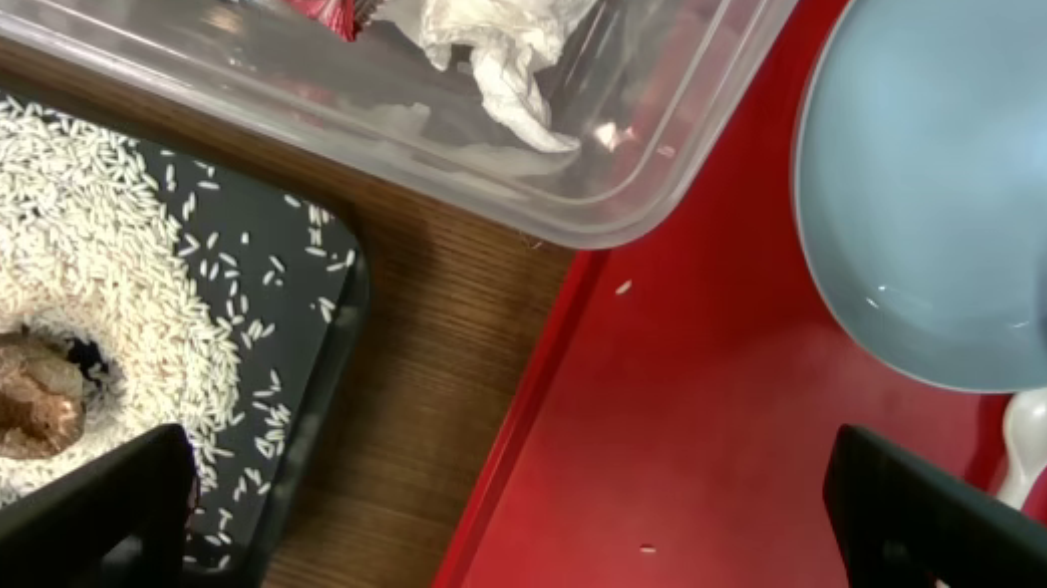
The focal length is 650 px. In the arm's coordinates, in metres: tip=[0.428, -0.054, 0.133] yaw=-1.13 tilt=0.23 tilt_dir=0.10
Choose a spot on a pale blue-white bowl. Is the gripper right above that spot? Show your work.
Pale blue-white bowl: at (977, 175)
Spot straight below the gripper: (483, 228)
Gap right in the picture ≈ 0.183 m
Gap up in the picture ≈ 0.020 m
Picture right, in the arm's axes = (cos(yaw), sin(yaw)) = (cos(-1.13), sin(-1.13)) = (0.427, -0.904)
Picture up, in the arm's axes = (-sin(yaw), cos(yaw)) = (0.904, 0.427)
Move = gap right × picture right + gap up × picture up = 0.183 × (0.427, -0.904) + 0.020 × (0.904, 0.427) = (0.096, -0.157) m
Target = tip + move = (0.428, -0.054) + (0.096, -0.157) = (0.524, -0.211) m
Length of the move = √(0.096² + (-0.157)²) = 0.184 m
Lined up (within 0.02 m)? 0.184 ≥ 0.02, so no
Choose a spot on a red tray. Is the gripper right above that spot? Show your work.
Red tray: at (701, 376)
Spot straight below the gripper: (483, 228)
Gap right in the picture ≈ 0.085 m
Gap up in the picture ≈ -0.060 m
Picture right, in the arm's axes = (cos(yaw), sin(yaw)) = (cos(-1.13), sin(-1.13)) = (0.427, -0.904)
Picture up, in the arm's axes = (-sin(yaw), cos(yaw)) = (0.904, 0.427)
Move = gap right × picture right + gap up × picture up = 0.085 × (0.427, -0.904) + (-0.060) × (0.904, 0.427) = (-0.018, -0.102) m
Target = tip + move = (0.428, -0.054) + (-0.018, -0.102) = (0.410, -0.156) m
Length of the move = √((-0.018)² + (-0.102)²) = 0.104 m
Lined up (within 0.02 m)? 0.104 ≥ 0.02, so no
